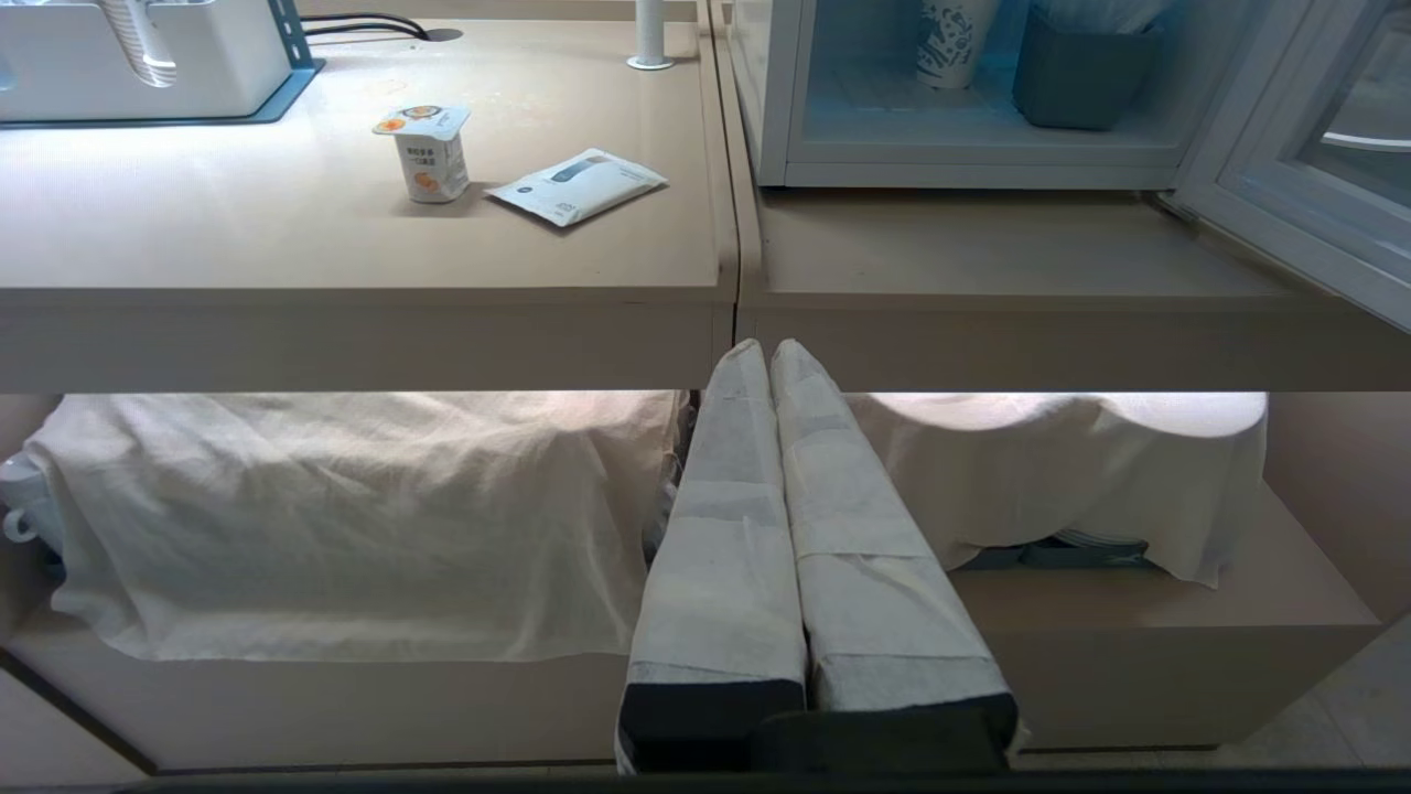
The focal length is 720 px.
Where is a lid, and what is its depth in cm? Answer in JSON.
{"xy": [428, 119], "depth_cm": 55.7}
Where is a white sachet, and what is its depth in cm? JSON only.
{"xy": [595, 180], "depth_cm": 60.7}
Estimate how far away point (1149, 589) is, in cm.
90.5
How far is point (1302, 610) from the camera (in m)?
0.893
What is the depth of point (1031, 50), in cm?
58.1
